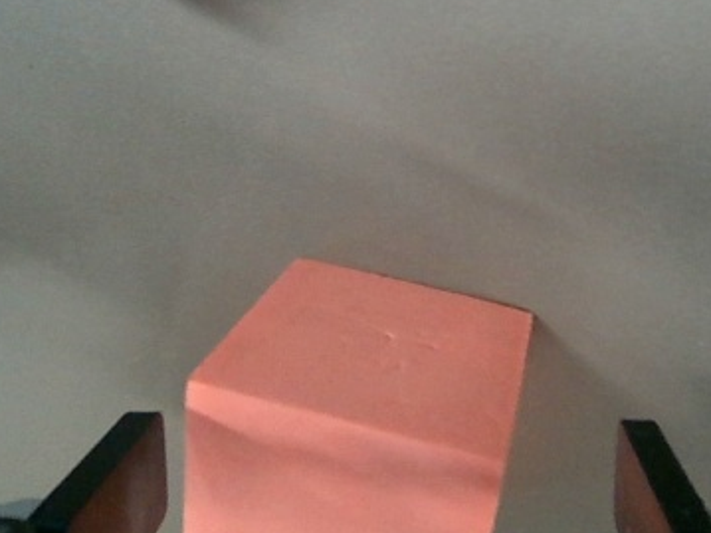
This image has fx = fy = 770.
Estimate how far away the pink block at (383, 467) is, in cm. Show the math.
Actual span ≈ 5.9 cm
Edge pixels: (186, 428), (500, 491)
Span in pixels = sqrt((500 - 186)^2 + (491 - 428)^2) = 320 px
Distance = focal length * actual span / span in pixels = 770 * 5.9 / 320 = 14.2 cm
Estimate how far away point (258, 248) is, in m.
0.199
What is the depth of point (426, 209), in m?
0.187
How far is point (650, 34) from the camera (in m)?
0.166
